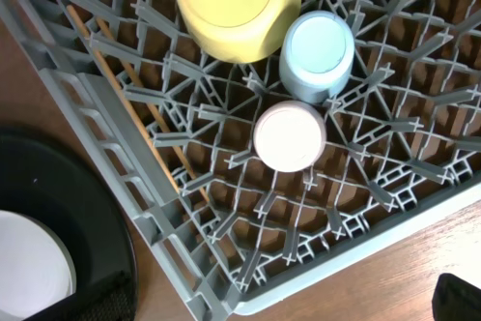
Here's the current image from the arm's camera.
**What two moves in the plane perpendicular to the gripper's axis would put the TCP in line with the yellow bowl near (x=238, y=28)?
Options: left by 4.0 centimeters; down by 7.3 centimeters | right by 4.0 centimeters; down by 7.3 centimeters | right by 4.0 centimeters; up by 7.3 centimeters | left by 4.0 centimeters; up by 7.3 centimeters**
left by 4.0 centimeters; up by 7.3 centimeters

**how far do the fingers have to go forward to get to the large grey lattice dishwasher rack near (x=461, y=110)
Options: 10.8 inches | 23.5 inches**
10.8 inches

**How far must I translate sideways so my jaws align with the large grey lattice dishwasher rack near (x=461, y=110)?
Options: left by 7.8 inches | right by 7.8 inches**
right by 7.8 inches

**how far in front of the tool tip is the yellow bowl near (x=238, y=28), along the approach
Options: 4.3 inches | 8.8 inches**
8.8 inches

